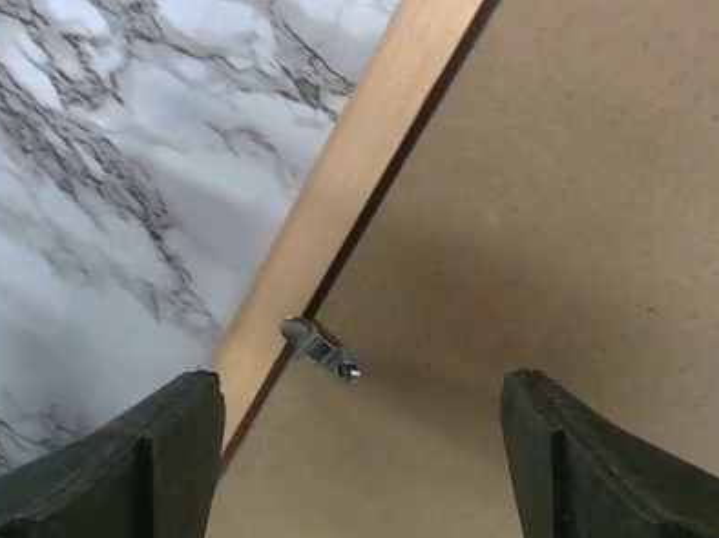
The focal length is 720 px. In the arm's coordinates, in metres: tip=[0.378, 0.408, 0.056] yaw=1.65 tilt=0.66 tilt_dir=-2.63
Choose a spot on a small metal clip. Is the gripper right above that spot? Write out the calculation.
Small metal clip: at (320, 349)
Spot straight below the gripper: (398, 348)
Offset right in the image ≈ -0.018 m
Offset up in the image ≈ -0.002 m
Image right, in the arm's axes = (cos(yaw), sin(yaw)) = (cos(1.65), sin(1.65)) = (-0.079, 0.997)
Image up, in the arm's axes = (-sin(yaw), cos(yaw)) = (-0.997, -0.079)
Move = offset right · image right + offset up · image up = -0.018 · (-0.079, 0.997) + (-0.002) · (-0.997, -0.079) = (0.003, -0.018) m
New position = tip + move = (0.378, 0.408) + (0.003, -0.018) = (0.381, 0.390) m
Length of the move = √(0.003² + (-0.018)²) = 0.018 m
Lined up (within 0.02 m)? 0.018 < 0.02, so yes
